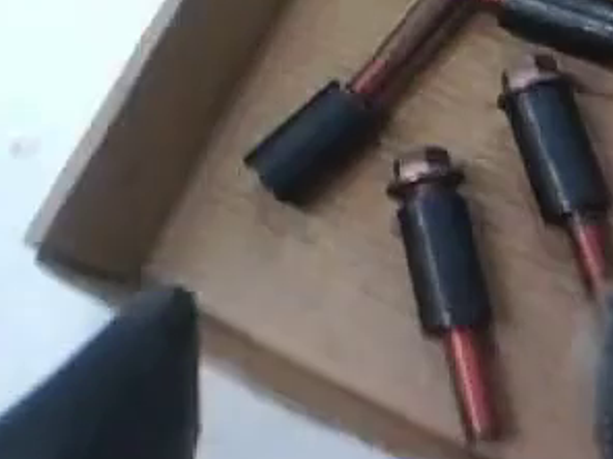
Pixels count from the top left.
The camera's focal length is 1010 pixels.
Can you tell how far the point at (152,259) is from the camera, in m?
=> 0.290 metres.
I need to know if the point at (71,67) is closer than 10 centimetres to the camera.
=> No.
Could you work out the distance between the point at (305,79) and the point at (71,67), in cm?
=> 7.7 centimetres.
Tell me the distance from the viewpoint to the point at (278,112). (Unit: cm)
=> 29.0 centimetres.
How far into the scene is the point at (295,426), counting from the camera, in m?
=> 0.269 metres.
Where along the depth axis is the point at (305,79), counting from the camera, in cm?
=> 29.0 centimetres.
